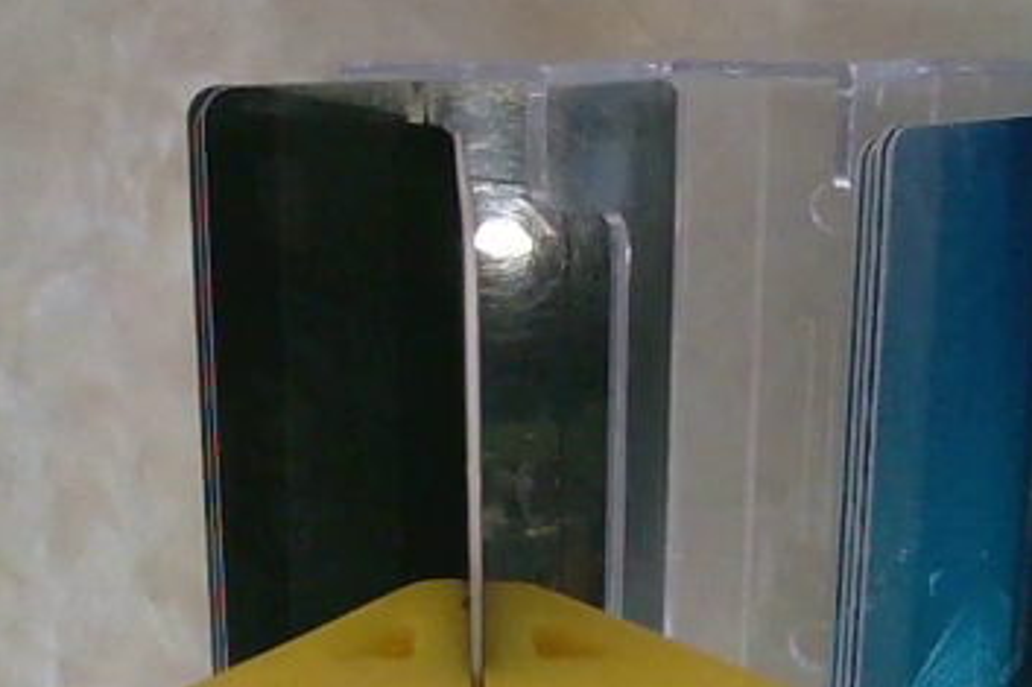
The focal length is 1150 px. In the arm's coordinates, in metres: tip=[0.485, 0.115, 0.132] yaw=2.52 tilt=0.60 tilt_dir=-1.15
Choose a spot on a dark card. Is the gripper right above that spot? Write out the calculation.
Dark card: at (331, 375)
Going straight down, the gripper lands at: (666, 462)
Offset right in the picture ≈ -0.025 m
Offset up in the picture ≈ 0.014 m
Picture right, in the arm's axes = (cos(yaw), sin(yaw)) = (cos(2.52), sin(2.52)) = (-0.813, 0.582)
Picture up, in the arm's axes = (-sin(yaw), cos(yaw)) = (-0.582, -0.813)
Move = offset right · picture right + offset up · picture up = -0.025 · (-0.813, 0.582) + 0.014 · (-0.582, -0.813) = (0.012, -0.026) m
Goal = tip + move = (0.485, 0.115) + (0.012, -0.026) = (0.497, 0.089) m
Distance to move = √(0.012² + (-0.026)²) = 0.029 m
Lined up (within 0.02 m)? 0.029 ≥ 0.02, so no
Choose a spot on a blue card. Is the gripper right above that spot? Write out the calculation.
Blue card: at (960, 375)
Going straight down, the gripper lands at: (666, 462)
Offset right in the picture ≈ 0.030 m
Offset up in the picture ≈ 0.010 m
Picture right, in the arm's axes = (cos(yaw), sin(yaw)) = (cos(2.52), sin(2.52)) = (-0.813, 0.582)
Picture up, in the arm's axes = (-sin(yaw), cos(yaw)) = (-0.582, -0.813)
Move = offset right · picture right + offset up · picture up = 0.030 · (-0.813, 0.582) + 0.010 · (-0.582, -0.813) = (-0.030, 0.009) m
Goal = tip + move = (0.485, 0.115) + (-0.030, 0.009) = (0.455, 0.124) m
Distance to move = √((-0.030)² + 0.009²) = 0.031 m
Lined up (within 0.02 m)? 0.031 ≥ 0.02, so no
